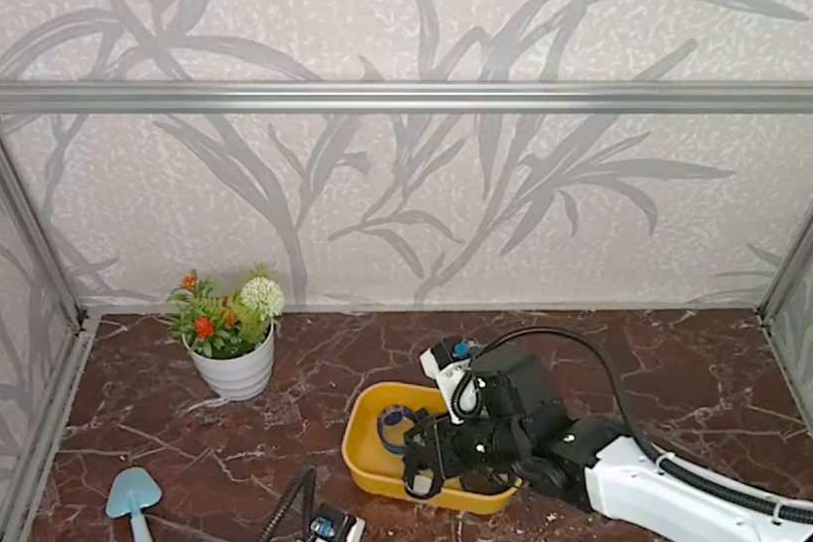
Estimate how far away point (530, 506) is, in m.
0.998
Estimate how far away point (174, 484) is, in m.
1.021
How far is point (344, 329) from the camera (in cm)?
120.9
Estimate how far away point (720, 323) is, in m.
1.222
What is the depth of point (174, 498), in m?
1.009
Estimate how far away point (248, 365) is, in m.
1.053
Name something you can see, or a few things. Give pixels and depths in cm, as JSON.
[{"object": "artificial green flower plant", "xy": [216, 324], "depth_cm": 100.5}, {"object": "white ribbed flower pot", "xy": [244, 375], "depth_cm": 106.4}]
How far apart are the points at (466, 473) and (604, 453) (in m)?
0.195
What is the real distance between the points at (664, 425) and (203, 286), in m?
0.695
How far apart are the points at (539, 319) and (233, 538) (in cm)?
60.7
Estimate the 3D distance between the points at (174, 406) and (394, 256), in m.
0.420
